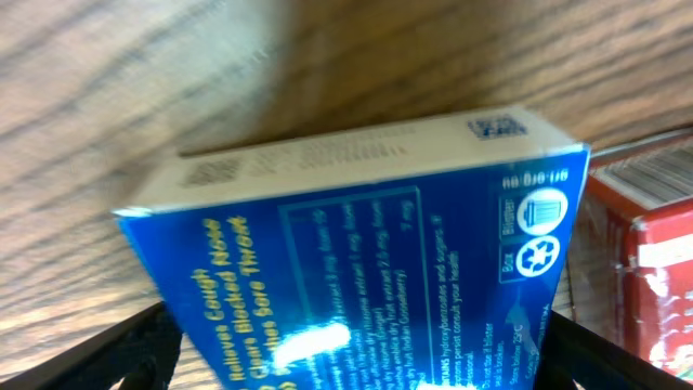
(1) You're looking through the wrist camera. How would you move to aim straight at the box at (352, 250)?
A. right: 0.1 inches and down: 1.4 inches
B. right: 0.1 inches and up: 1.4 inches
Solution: B
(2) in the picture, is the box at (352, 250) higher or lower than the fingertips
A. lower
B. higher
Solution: B
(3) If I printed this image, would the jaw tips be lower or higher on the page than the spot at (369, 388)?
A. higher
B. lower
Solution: A
